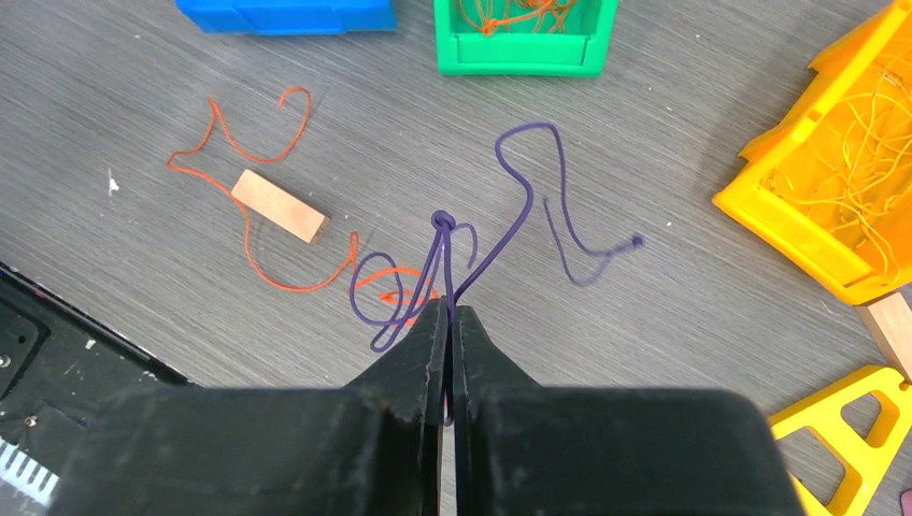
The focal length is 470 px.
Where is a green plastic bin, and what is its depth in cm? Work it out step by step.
Location: (514, 53)
Edge pixels: (437, 38), (609, 38)
Apparent size = 609 - 437 = 172 px
Actual size ≈ 11.9 cm
Distance = focal length * actual size / apparent size = 470 * 11.9 / 172 = 32.5 cm
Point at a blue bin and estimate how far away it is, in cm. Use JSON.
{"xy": [236, 20], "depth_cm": 34.1}
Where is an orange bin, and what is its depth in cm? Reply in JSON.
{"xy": [856, 252], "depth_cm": 32.4}
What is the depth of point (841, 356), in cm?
34.2
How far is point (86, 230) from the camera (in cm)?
37.6
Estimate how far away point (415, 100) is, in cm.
37.1
